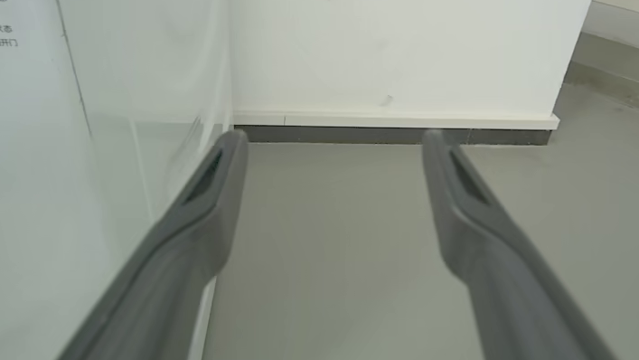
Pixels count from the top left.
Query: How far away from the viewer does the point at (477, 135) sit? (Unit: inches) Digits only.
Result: 38.7
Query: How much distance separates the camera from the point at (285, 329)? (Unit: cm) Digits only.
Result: 63.7
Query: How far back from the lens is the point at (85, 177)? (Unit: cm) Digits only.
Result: 24.5
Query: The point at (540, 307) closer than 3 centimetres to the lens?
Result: no
